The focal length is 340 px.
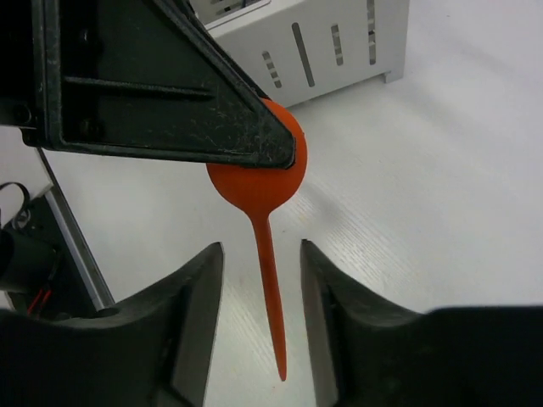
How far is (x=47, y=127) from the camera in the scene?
0.111 meters

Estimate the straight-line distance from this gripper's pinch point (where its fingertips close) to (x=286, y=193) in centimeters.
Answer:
3.2

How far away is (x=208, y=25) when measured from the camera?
27.0 centimetres

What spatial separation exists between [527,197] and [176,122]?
11.58 inches

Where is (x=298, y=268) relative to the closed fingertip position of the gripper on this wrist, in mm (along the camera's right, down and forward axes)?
(29, 39, 165)

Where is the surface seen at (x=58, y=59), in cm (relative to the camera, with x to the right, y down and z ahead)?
(-6.9, -4.7, 10.6)

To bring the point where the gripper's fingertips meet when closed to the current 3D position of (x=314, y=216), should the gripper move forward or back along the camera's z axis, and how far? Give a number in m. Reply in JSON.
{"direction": "forward", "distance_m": 0.178}

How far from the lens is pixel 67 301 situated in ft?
1.214

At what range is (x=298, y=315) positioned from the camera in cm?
30.0

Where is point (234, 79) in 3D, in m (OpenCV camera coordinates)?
(-0.013, -0.043, 0.115)

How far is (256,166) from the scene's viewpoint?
121 mm

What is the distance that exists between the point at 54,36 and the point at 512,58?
0.382 meters

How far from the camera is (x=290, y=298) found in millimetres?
307

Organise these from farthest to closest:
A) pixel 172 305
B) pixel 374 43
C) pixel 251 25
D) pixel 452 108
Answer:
pixel 452 108 > pixel 374 43 > pixel 251 25 > pixel 172 305

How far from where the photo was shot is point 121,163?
1.407 feet

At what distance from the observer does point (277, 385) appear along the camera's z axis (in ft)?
0.935

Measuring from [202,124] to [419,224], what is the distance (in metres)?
0.239

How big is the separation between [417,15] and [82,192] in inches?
17.99

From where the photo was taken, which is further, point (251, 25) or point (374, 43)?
point (374, 43)

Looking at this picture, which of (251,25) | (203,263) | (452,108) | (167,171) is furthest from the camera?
(167,171)

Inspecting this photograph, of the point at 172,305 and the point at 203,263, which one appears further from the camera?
the point at 203,263

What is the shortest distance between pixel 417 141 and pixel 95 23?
29.0 cm

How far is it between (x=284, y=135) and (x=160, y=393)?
0.084 metres

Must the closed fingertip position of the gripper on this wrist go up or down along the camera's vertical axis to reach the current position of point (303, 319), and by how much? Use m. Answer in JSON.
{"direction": "down", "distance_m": 0.081}

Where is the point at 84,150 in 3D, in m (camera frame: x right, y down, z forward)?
(-0.066, -0.019, 0.116)

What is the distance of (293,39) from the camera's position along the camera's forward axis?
0.281 metres

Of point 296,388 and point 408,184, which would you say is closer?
point 296,388
